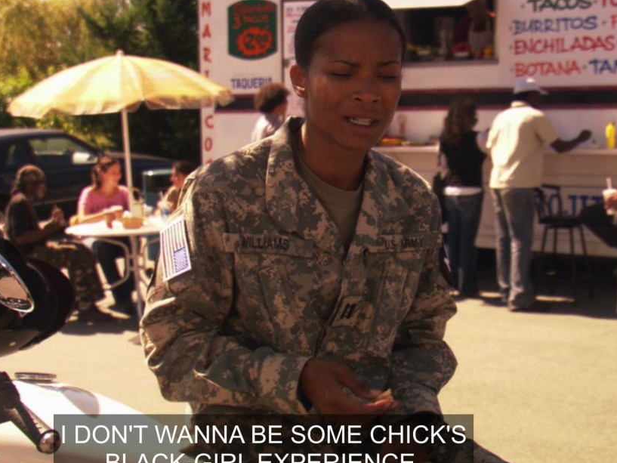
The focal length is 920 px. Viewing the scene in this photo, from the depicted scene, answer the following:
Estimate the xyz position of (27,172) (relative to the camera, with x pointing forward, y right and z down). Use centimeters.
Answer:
(775, -239, -50)

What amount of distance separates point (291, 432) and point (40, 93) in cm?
685

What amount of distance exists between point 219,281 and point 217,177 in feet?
0.74

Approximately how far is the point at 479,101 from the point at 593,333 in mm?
2630

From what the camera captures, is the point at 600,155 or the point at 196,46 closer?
the point at 600,155

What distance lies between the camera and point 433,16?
9.31 metres

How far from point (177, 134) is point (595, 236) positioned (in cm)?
1097

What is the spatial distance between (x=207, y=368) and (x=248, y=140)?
839 cm

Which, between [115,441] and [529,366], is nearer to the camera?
[115,441]

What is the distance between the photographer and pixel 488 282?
9292mm

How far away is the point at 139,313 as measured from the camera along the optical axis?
7889mm

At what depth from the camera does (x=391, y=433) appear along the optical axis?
6.51 feet

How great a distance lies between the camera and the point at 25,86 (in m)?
20.5

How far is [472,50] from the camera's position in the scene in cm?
894

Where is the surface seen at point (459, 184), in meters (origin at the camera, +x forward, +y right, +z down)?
(8.38, 1.36, -0.42)

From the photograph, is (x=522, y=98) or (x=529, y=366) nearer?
(x=529, y=366)

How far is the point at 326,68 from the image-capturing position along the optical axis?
1992 millimetres

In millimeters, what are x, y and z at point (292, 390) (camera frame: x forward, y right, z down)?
(1879, -32, 322)

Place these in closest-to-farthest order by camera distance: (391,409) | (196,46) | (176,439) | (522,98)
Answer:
(391,409) < (176,439) < (522,98) < (196,46)

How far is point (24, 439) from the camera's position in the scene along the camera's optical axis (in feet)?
9.34

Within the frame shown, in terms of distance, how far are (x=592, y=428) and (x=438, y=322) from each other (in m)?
3.43

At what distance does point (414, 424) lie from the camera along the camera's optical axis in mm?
2004

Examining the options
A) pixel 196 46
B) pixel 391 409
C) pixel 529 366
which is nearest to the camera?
pixel 391 409
